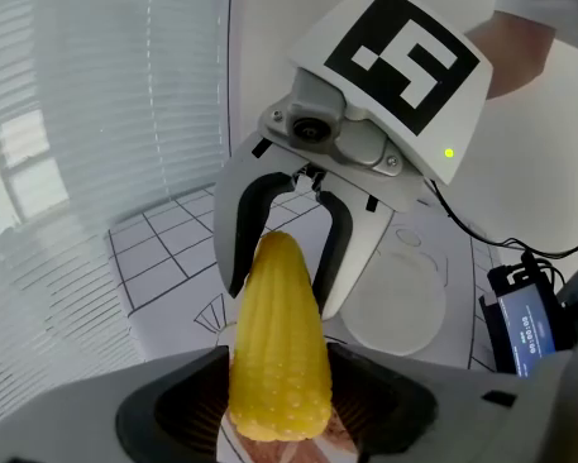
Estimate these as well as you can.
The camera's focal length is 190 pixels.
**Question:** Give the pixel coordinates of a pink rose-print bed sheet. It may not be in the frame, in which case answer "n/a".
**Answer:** n/a

